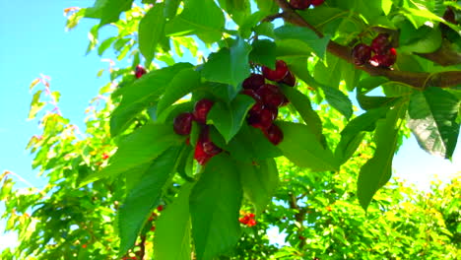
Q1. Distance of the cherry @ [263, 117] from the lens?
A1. ~60.4 cm

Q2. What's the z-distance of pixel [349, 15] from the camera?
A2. ~75.2 cm

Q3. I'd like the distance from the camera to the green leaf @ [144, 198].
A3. ~56.0 cm

